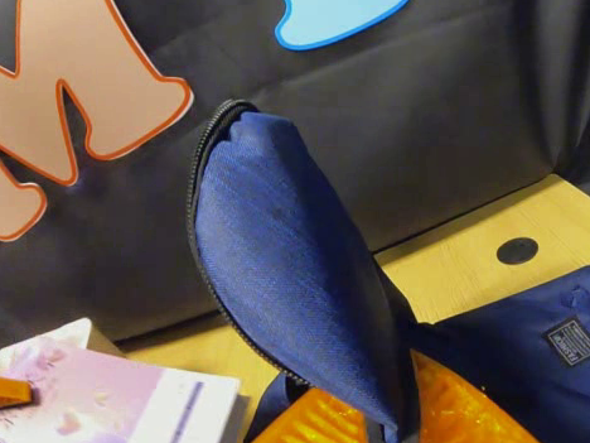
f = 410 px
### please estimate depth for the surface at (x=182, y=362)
0.617 m.

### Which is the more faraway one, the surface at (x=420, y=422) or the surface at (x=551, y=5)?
The surface at (x=551, y=5).

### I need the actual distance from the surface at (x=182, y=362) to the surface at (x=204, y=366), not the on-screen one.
0.057 m.

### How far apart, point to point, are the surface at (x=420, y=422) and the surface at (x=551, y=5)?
0.509 m.

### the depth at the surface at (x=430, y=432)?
0.084 m.

